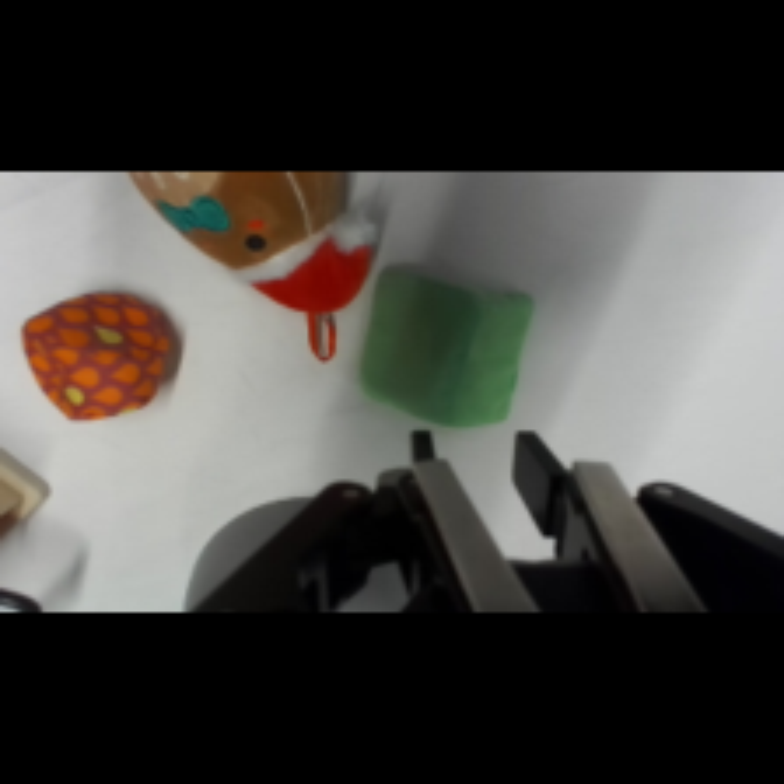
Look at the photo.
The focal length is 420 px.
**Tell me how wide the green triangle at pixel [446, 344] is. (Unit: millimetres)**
Roughly 93 mm.

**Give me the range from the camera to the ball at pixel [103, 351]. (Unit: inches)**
Roughly 8.4 in from the viewpoint.

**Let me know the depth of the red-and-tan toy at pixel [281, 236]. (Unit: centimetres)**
19.0 cm, roughly.

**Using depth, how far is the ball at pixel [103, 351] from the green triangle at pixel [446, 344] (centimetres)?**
~17.6 cm

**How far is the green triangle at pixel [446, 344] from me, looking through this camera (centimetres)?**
23.0 cm, roughly.

